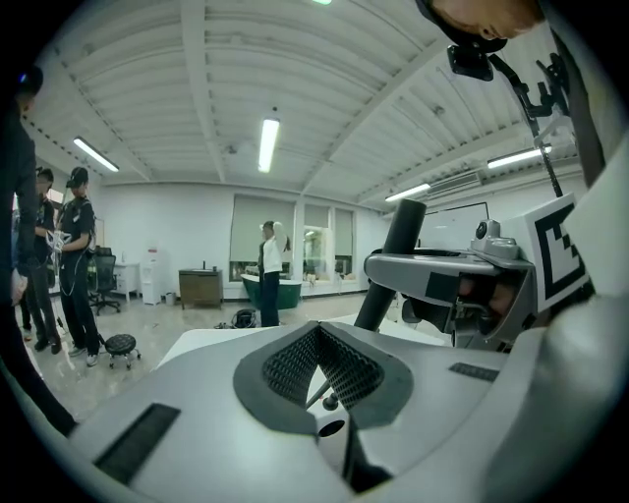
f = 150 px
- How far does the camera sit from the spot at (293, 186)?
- Estimated at 350.2 cm.
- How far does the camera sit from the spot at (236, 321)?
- Estimated at 192.6 cm.
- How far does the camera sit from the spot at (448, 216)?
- Estimated at 153.8 cm.
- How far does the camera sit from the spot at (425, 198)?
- Estimated at 342.9 cm.
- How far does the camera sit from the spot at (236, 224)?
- Estimated at 325.9 cm.
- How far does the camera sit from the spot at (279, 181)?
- Estimated at 335.5 cm.
